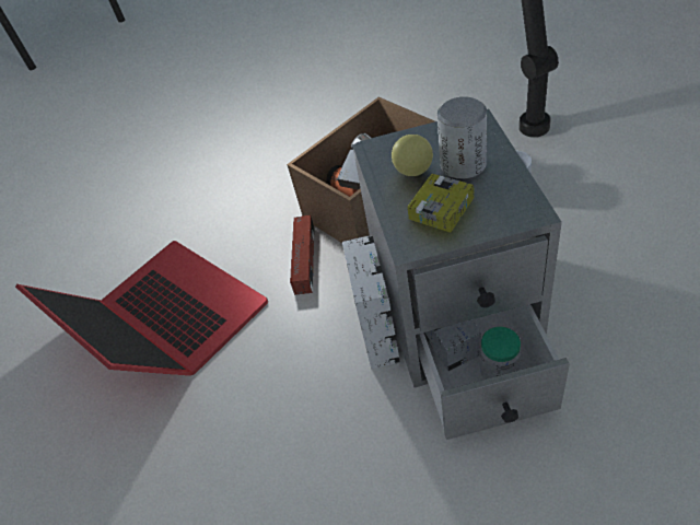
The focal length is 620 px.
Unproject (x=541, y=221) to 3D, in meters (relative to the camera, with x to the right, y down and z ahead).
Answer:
(0.282, -0.060, 0.917)

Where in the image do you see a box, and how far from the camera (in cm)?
[302, 255], 136.9 cm

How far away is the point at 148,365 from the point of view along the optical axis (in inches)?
45.72

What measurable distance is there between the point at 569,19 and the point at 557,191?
0.774 meters

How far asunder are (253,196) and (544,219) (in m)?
0.867

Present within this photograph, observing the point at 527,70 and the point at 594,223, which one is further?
the point at 527,70

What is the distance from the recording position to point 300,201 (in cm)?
146.1

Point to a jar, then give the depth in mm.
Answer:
(499, 352), 1053 mm

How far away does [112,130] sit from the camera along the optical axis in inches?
74.76

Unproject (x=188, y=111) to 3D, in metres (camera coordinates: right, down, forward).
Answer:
(-0.492, -0.462, 1.905)

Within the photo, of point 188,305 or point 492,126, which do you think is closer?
point 492,126

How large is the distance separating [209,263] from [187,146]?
496 millimetres

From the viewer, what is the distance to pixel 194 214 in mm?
1583

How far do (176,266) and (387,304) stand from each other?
0.612 m

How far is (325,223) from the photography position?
56.52 inches

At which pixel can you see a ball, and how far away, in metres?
[411, 154], 0.977 metres

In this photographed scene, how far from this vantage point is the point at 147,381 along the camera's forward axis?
1.268 meters

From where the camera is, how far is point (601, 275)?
126.6 cm

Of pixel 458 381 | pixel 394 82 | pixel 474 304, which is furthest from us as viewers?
pixel 394 82

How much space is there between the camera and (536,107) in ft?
4.997
